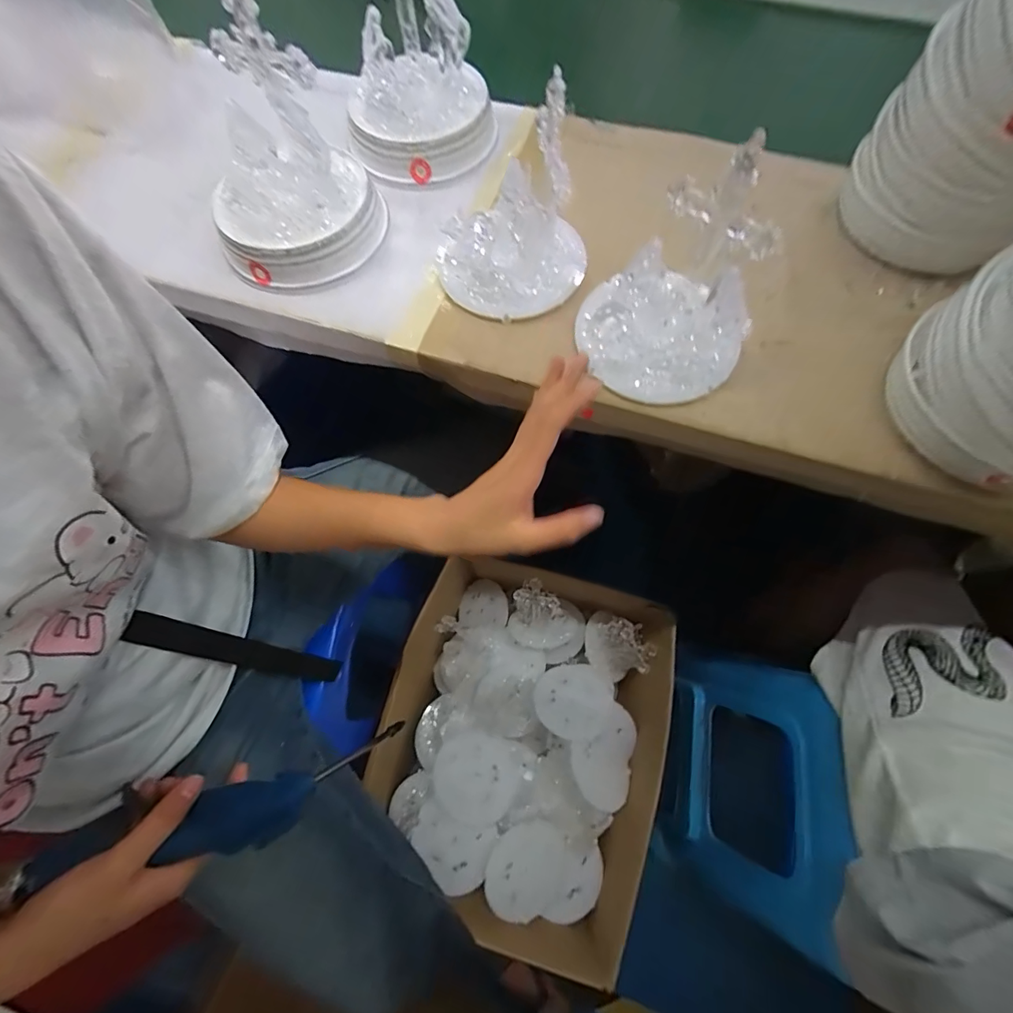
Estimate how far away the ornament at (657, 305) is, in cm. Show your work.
Edge pixels: (764, 132), (588, 360)
Physical size ≈ 20.5 cm
Size in pixels = sqrt((764 - 588)^2 + (360 - 132)^2) = 288 px
Focal length ≈ 440 px
Depth = focal length * physical size / size in pixels = 440 * 20.5 / 288 = 31.3 cm
